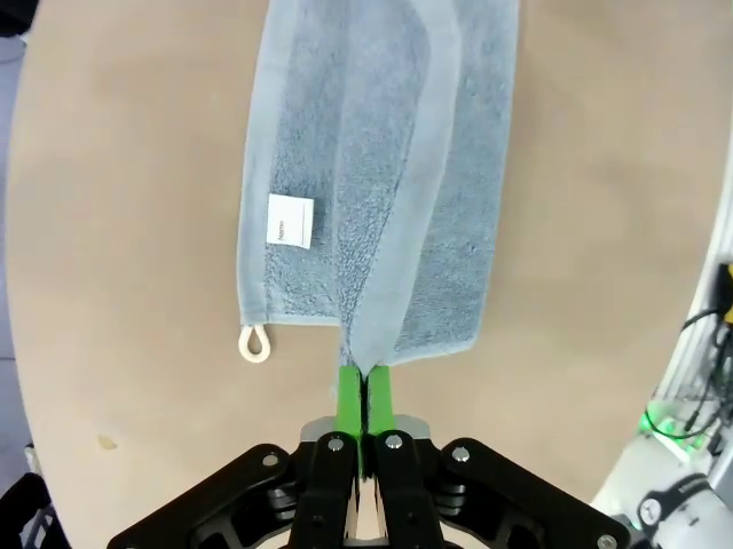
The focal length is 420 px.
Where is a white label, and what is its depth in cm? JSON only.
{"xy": [291, 221], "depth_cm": 25.7}
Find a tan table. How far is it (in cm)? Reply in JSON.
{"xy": [127, 229], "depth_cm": 25.6}
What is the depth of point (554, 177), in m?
0.26
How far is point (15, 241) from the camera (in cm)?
25.2
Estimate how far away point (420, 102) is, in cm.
23.1
